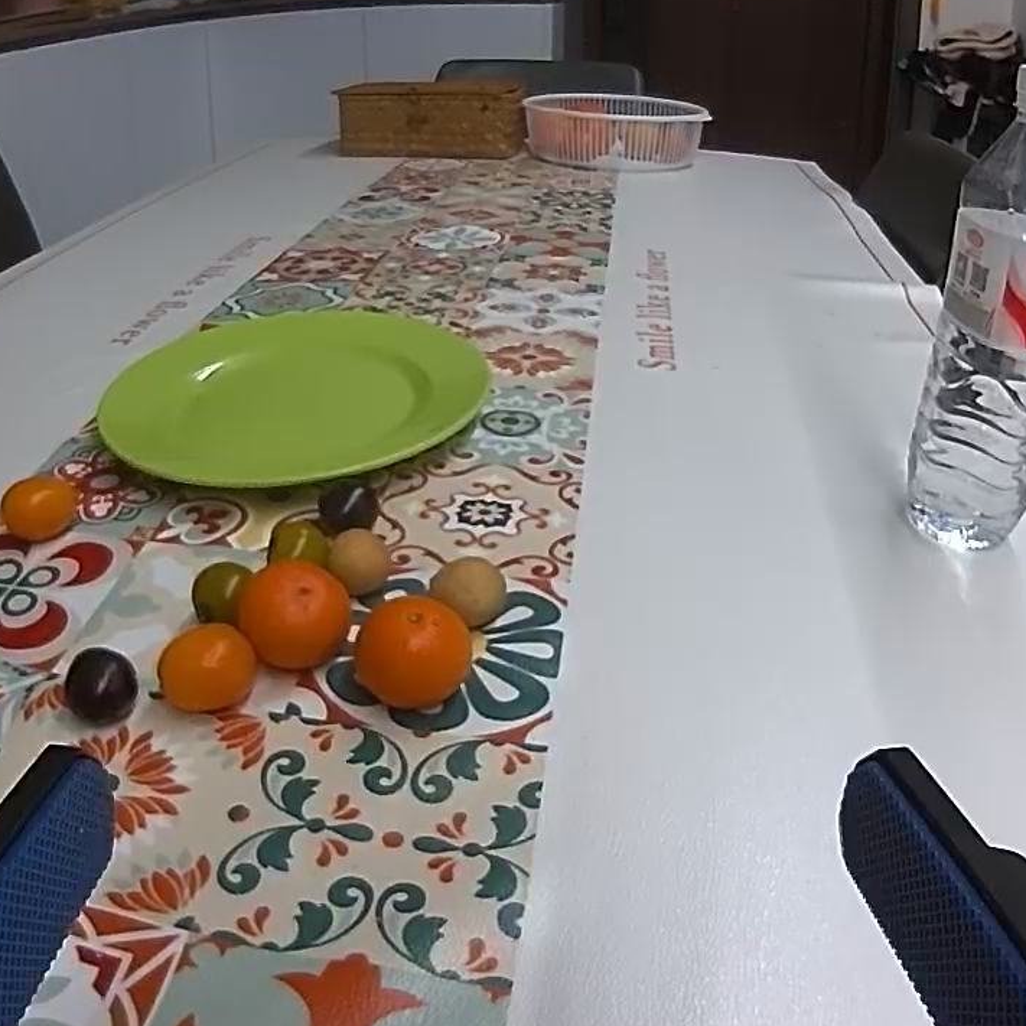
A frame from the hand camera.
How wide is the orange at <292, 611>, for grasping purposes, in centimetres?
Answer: 4.0 centimetres
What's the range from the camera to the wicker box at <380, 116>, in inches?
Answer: 46.8 inches
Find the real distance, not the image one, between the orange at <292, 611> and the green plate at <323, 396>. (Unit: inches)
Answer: 9.0 inches
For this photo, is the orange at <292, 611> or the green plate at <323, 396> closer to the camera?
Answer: The orange
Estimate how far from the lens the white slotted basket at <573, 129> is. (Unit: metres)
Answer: 1.108 metres
